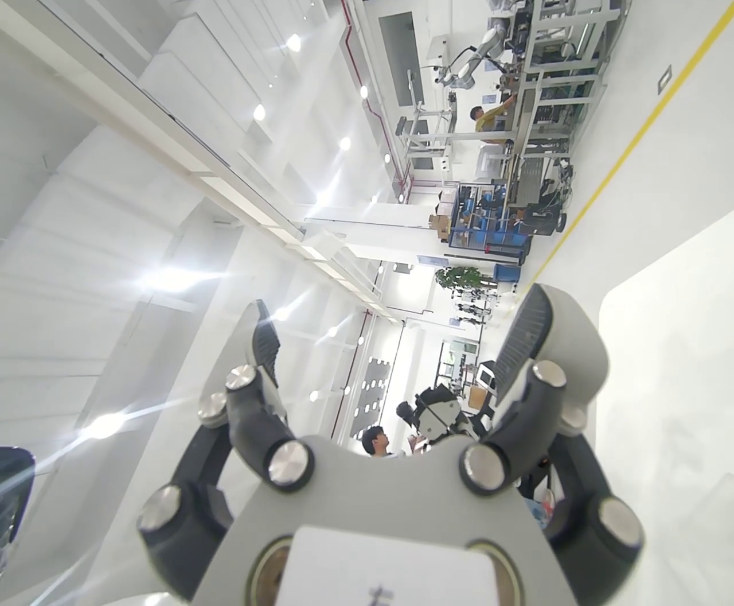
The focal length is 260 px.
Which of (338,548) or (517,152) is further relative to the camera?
(517,152)

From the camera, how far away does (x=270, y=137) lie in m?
4.358

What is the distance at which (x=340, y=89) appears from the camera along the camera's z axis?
16.995 feet

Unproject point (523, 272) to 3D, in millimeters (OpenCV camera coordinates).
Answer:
(2763, -213, 5241)

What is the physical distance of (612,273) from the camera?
194.5 cm

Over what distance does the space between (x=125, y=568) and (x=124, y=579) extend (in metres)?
0.163

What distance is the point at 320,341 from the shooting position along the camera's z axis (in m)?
6.508

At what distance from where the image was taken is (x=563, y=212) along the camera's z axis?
3440mm

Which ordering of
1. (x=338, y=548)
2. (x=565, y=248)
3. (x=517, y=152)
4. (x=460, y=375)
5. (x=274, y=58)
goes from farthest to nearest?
(x=460, y=375)
(x=274, y=58)
(x=517, y=152)
(x=565, y=248)
(x=338, y=548)

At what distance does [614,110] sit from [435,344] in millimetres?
6233

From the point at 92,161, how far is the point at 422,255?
5343 mm

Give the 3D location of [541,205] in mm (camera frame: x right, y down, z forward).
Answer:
(2191, -1117, 3671)

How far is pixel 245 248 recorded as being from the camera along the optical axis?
16.488 feet

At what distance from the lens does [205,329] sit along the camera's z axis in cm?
435.5

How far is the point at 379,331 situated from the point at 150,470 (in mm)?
5561

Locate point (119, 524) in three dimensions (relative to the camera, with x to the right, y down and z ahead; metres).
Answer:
(-3.479, 3.114, 3.255)

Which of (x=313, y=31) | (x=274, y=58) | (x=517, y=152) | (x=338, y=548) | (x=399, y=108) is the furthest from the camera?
(x=399, y=108)

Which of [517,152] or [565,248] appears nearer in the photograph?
[565,248]

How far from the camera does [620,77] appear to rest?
2351 millimetres

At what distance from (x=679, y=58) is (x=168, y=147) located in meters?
5.253

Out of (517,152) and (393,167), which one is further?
(393,167)

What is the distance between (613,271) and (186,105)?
5.231 meters

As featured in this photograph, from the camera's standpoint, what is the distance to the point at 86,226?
10.554 ft
